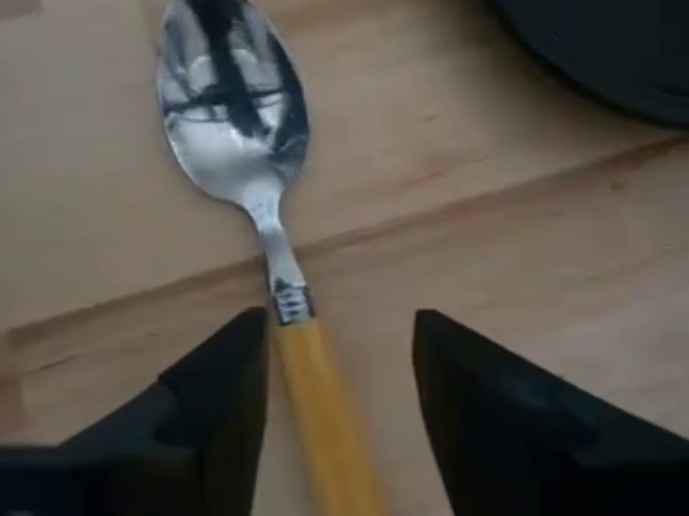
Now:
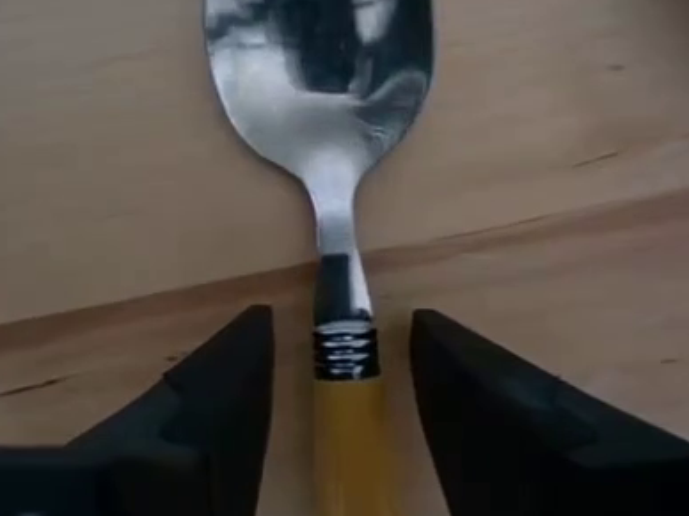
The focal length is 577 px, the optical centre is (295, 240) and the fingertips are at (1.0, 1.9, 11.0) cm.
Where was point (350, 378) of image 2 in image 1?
[297, 321]
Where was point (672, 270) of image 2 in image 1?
[482, 245]
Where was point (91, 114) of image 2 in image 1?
[94, 177]
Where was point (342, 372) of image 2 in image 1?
[291, 318]
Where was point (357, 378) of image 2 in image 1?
[302, 320]
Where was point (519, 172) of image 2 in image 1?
[377, 189]
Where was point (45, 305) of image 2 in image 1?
[69, 305]
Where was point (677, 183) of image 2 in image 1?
[477, 190]
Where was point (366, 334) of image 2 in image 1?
[303, 295]
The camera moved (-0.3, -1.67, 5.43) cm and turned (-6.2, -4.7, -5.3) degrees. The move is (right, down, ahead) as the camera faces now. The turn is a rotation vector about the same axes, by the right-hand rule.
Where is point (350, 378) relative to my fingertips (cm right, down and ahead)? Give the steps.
Same point in image 1: (297, 321)
Lens distortion: small
With the camera's turn undone = (297, 321) rotated by (6.2, 4.7, 5.3) degrees = (340, 260)
Disparity in y = 260 - 378 = -118 px
Pixels from centre = 260 - 240 = 20 px
Depth = (focal length * move down - pixels from centre * move ahead) / disparity = (577 * (-1.67) - 20 * 5.43) / (-118) = (-963.59 - 108.6) / (-118) = -1072.19 / (-118) = 9.1 cm
Right of the camera = (x - centre x) * depth / focal length = (350 - 295) * 9.1 / 577 = 0.9 cm
Down from the camera = (y - centre y) * depth / focal length = (378 - 240) * 9.1 / 577 = 2.2 cm
Offset = (right, down, depth) - fingertips = (0.9, 2.2, 9.1) - (1.0, 1.9, 11.0) = (-0.1, 0.3, -1.9) cm
Is that point where the fingertips would close? yes
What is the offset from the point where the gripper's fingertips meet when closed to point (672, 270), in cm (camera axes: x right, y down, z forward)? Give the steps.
Same point in image 1: (482, 245)
Lens distortion: small
With the camera's turn undone = (482, 245) rotated by (6.2, 4.7, 5.3) degrees = (538, 202)
Disparity in x = 538 - 672 = -134 px
Pixels from centre = 538 - 295 = 243 px
Depth = (focal length * move right - pixels from centre * move ahead) / disparity = (577 * (-0.3) - 243 * 5.43) / (-134) = (-173.1 - 1319.49) / (-134) = -1492.59 / (-134) = 11.1 cm
Right of the camera = (x - centre x) * depth / focal length = (672 - 295) * 11.1 / 577 = 7.3 cm
Down from the camera = (y - centre y) * depth / focal length = (270 - 240) * 11.1 / 577 = 0.6 cm
Offset = (right, down, depth) - fingertips = (7.3, 0.6, 11.1) - (1.0, 1.9, 11.0) = (6.3, -1.3, 0.1) cm
Is that point where the fingertips would close? no
